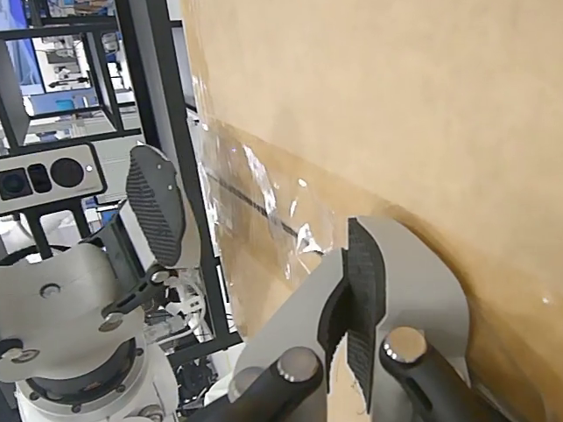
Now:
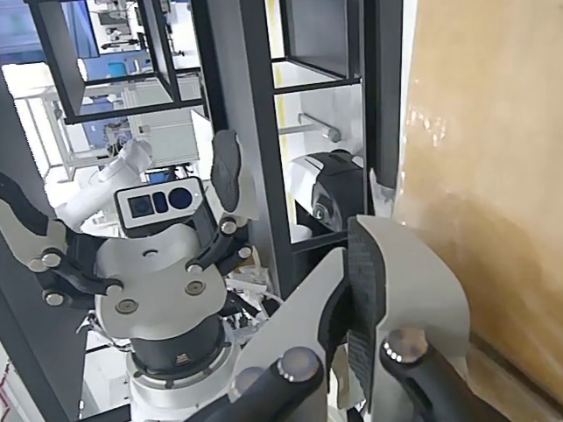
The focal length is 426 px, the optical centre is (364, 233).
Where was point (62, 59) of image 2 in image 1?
[6, 95]
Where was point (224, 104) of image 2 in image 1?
[156, 131]
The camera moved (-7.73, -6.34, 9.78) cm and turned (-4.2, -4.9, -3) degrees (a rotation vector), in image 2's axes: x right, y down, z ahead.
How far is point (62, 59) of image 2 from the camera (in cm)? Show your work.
Same point in image 1: (6, 95)
Lens distortion: too large to triangulate
Estimated depth: about 113.1 cm
